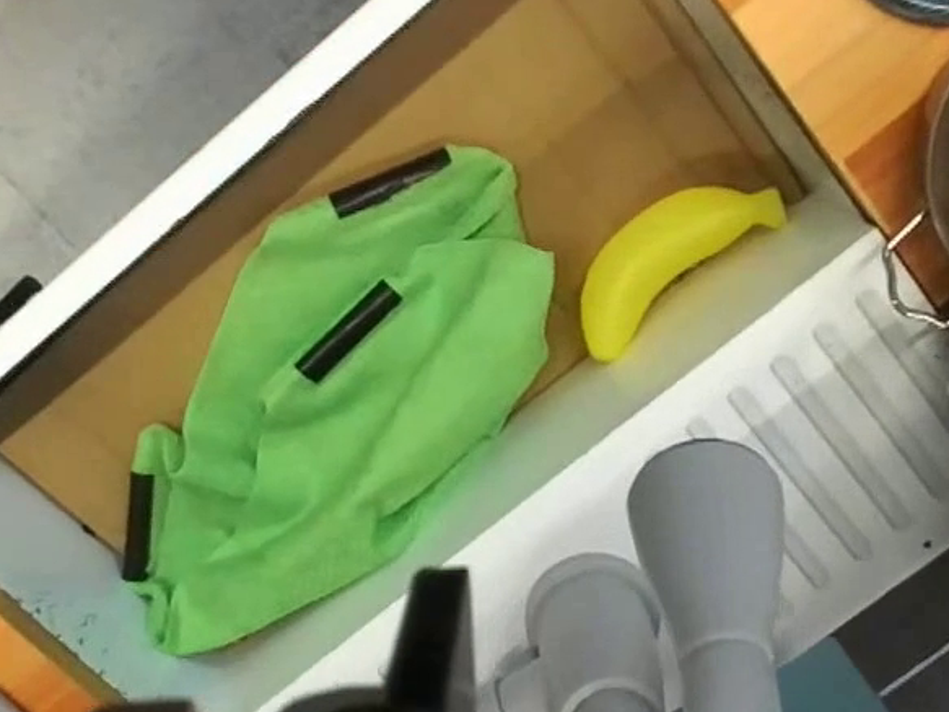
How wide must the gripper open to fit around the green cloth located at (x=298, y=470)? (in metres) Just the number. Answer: 0.114
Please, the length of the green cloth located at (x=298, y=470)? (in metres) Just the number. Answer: 0.248
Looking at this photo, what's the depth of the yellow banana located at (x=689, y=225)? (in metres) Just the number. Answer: 0.481
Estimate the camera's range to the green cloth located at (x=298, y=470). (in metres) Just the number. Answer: 0.499
